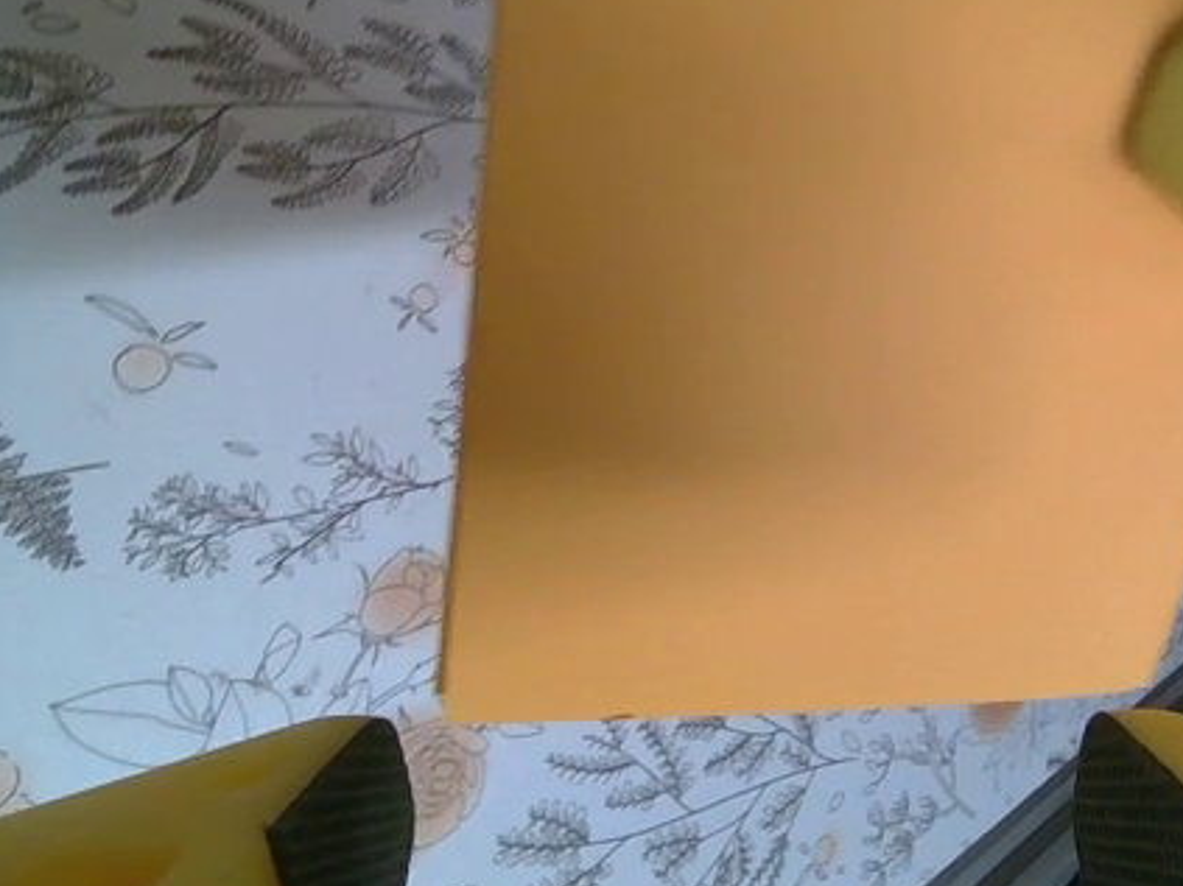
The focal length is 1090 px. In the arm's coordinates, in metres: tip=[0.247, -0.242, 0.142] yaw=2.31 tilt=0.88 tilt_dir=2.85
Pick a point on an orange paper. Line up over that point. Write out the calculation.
Orange paper: at (862, 378)
Spot straight below the gripper: (498, 670)
Gap right in the image ≈ 0.030 m
Gap up in the image ≈ 0.031 m
Image right, in the arm's axes = (cos(yaw), sin(yaw)) = (cos(2.31), sin(2.31)) = (-0.674, 0.739)
Image up, in the arm's axes = (-sin(yaw), cos(yaw)) = (-0.739, -0.674)
Move = gap right × image right + gap up × image up = 0.030 × (-0.674, 0.739) + 0.031 × (-0.739, -0.674) = (-0.043, 0.001) m
New position = tip + move = (0.247, -0.242) + (-0.043, 0.001) = (0.204, -0.241) m
Length of the move = √((-0.043)² + 0.001²) = 0.043 m
Lined up before moving (within 0.02 m)? 0.043 ≥ 0.02, so no
